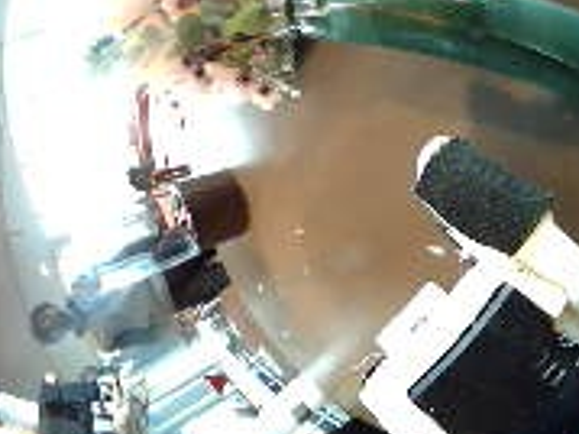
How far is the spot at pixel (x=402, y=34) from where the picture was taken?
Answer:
0.078 m
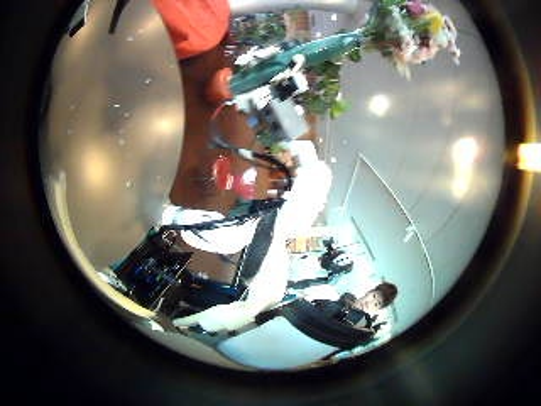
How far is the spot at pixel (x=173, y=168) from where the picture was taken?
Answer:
0.445 m
